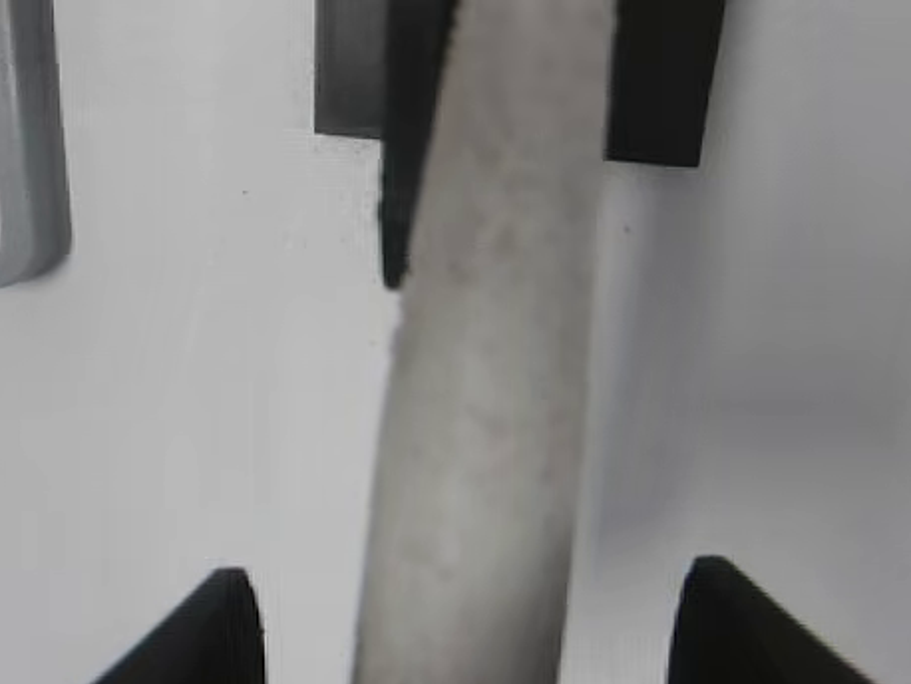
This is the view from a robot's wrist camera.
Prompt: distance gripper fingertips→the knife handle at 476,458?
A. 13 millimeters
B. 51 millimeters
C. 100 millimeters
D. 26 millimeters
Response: B

